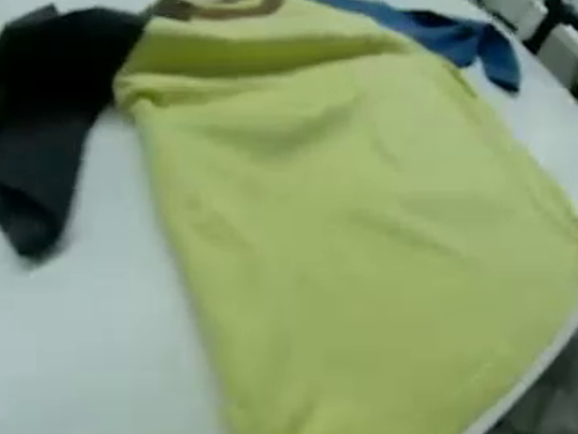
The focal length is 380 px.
please estimate depth for the point at (80, 326)
Answer: 142 mm
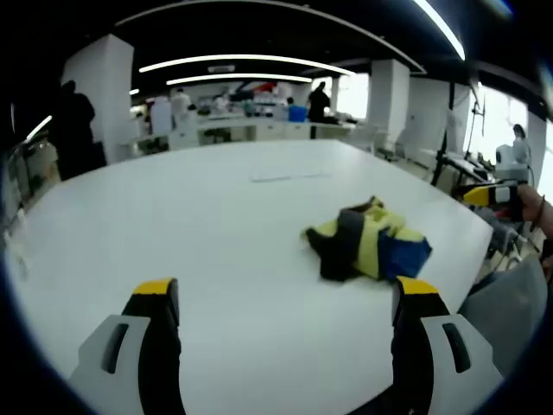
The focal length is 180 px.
please estimate depth for the point at (259, 162)
Answer: 729 mm
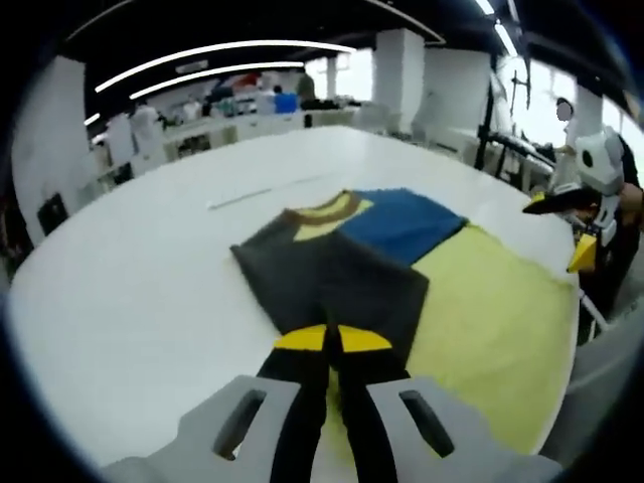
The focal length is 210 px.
please estimate depth for the point at (470, 154)
Answer: 1654 mm
